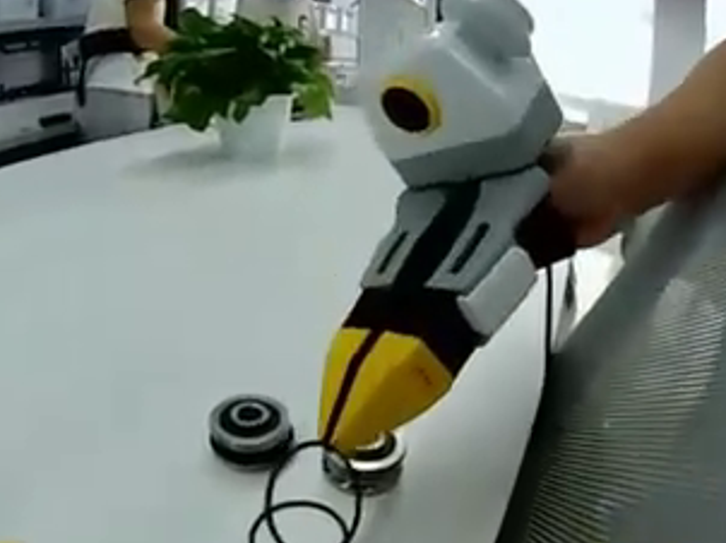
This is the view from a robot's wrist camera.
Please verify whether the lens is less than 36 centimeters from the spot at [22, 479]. Yes
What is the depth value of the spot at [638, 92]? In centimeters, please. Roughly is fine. About 463 centimeters
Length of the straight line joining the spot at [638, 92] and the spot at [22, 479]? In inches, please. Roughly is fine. About 228 inches
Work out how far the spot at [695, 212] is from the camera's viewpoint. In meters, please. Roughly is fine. About 0.29 meters
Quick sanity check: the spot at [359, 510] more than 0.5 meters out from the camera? No
